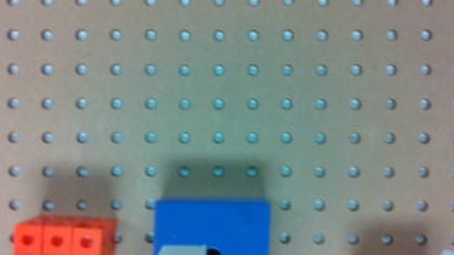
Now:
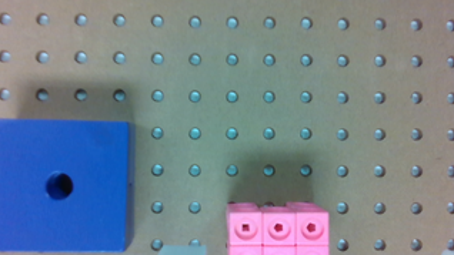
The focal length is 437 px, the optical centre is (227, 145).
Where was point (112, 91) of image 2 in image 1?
[245, 168]
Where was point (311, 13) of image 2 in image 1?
[430, 95]
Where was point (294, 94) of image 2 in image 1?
[412, 170]
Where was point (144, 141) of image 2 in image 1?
[274, 212]
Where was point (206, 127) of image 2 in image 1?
[329, 200]
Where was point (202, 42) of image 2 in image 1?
[327, 122]
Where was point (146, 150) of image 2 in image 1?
[275, 220]
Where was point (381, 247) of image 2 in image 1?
out of view
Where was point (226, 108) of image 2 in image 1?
[348, 183]
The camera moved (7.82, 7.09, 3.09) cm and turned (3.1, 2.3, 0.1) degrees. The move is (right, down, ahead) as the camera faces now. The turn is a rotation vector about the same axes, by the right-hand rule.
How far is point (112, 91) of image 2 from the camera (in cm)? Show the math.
Match in image 1: (245, 168)
Lens distortion: small
With the camera's turn undone = (245, 168) rotated by (-3.1, -2.3, -0.1) degrees = (228, 192)
Parallax in x = 228 − 112 = 116 px
Pixels from centre = 228 − 227 = 1 px
Depth = (focal length × move right − pixels from centre × move ahead) ÷ parallax = (437 × 7.82 − 1 × 3.09) ÷ 116 = (3417.34 − 3.09) ÷ 116 = 3414.25 ÷ 116 = 29.4 cm
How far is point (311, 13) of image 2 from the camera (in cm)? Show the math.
Match in image 1: (430, 95)
Lens distortion: small
With the camera's turn undone = (430, 95) rotated by (-3.1, -2.3, -0.1) degrees = (408, 119)
Parallax in y = 119 − 13 = 106 px
Pixels from centre = 119 − 145 = -26 px
Depth = (focal length × move down − pixels from centre × move ahead) ÷ parallax = (437 × 7.09 − (-26) × 3.09) ÷ 106 = (3098.33 − (-80.34)) ÷ 106 = 3178.67 ÷ 106 = 30.0 cm
